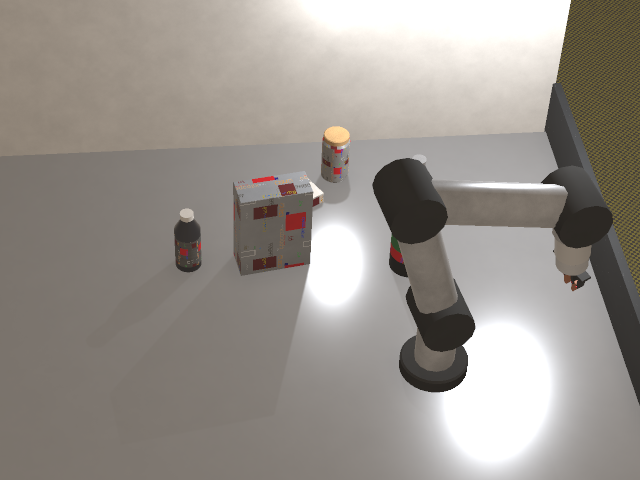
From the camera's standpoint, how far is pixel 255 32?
3.431 m

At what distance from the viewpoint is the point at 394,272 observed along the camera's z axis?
10.836 ft

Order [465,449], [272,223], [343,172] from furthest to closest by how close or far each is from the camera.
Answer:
[343,172]
[272,223]
[465,449]

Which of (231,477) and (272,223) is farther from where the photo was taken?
(272,223)

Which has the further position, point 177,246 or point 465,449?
point 177,246

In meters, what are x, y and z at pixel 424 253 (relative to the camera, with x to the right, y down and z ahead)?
(0.198, 0.026, 2.791)

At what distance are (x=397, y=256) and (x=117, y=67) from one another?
0.805 meters

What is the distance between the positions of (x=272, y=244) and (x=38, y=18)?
0.745 m

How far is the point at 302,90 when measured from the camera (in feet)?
11.698

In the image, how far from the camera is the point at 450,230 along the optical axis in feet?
11.182

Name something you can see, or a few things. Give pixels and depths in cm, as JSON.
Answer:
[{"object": "jar", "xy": [335, 154], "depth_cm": 344.4}, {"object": "box", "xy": [272, 222], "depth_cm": 319.0}]

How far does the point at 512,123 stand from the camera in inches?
146.18

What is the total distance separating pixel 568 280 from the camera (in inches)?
119.69

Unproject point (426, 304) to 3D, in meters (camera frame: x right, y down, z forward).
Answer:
(0.210, 0.127, 2.908)

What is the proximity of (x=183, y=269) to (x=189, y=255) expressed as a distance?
0.048 m

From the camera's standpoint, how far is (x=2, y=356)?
308.5 centimetres

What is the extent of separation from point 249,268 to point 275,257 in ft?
0.205

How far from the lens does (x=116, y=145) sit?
362.0 cm
